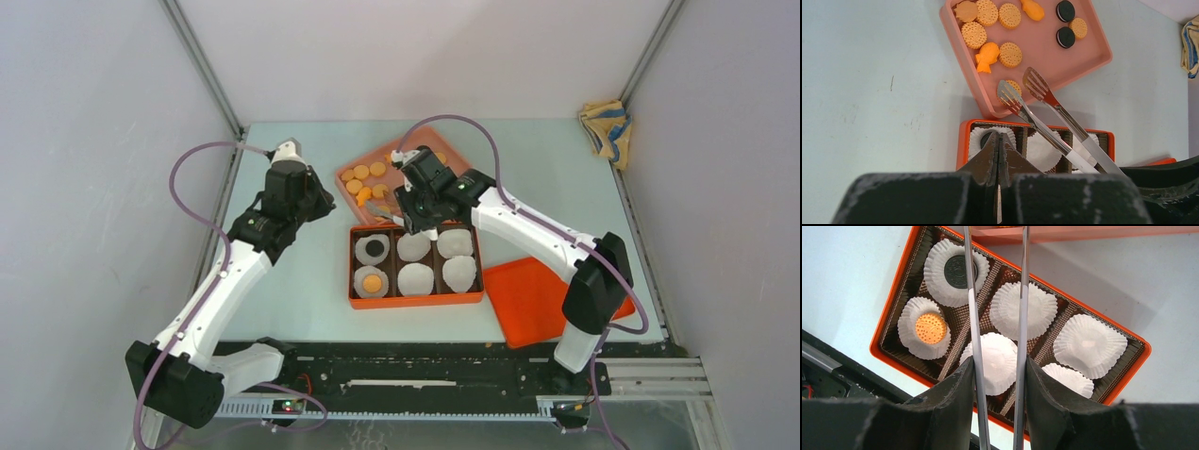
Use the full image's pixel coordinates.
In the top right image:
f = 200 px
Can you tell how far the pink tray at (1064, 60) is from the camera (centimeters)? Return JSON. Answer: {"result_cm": 44.9}
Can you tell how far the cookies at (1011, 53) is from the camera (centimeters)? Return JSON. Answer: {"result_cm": 38.2}
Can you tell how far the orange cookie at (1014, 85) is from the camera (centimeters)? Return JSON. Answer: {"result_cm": 37.8}
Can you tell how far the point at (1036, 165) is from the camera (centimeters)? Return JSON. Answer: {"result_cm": 40.2}
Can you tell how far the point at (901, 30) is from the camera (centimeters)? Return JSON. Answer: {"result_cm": 33.2}
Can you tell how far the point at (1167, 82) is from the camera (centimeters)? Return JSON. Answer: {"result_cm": 62.1}
